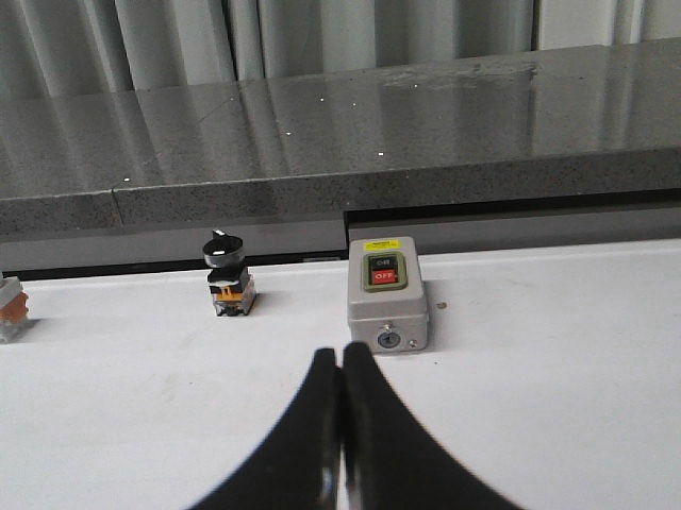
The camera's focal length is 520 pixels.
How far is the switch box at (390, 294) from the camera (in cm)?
36.9
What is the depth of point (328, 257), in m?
0.546
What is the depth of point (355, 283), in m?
0.400
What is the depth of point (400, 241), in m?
0.446
